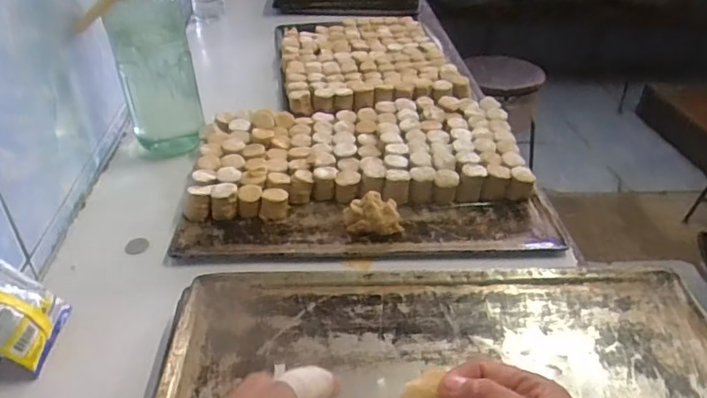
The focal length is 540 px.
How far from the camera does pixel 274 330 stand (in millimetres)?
470

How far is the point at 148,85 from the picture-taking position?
76.0cm

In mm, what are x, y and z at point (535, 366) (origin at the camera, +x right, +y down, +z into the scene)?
(150, 138, 447)

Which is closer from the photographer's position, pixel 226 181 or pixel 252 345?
pixel 252 345

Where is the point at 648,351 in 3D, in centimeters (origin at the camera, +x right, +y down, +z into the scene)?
(24.4, 12.7, 45.1)

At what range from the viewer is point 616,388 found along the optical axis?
426 mm

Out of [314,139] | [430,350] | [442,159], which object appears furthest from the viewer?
[314,139]

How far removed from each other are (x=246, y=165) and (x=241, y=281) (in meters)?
0.246

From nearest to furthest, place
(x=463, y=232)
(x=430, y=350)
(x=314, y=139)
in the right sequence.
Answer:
(x=430, y=350), (x=463, y=232), (x=314, y=139)

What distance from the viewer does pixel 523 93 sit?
1727 mm

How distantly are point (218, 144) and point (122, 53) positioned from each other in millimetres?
176

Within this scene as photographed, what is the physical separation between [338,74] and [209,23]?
1.807 feet

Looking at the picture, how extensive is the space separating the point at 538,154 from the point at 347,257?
2115 mm

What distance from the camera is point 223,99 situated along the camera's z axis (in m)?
1.417

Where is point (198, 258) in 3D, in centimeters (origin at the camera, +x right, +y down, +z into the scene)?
(-17.6, 6.8, 60.8)

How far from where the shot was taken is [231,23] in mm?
1360

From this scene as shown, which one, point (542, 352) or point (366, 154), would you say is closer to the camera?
point (542, 352)

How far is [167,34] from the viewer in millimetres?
763

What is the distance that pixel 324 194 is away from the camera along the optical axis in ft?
2.313

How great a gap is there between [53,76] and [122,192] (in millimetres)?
171

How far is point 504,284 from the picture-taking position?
507mm

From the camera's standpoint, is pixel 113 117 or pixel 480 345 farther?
pixel 113 117

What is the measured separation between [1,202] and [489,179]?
54.8cm
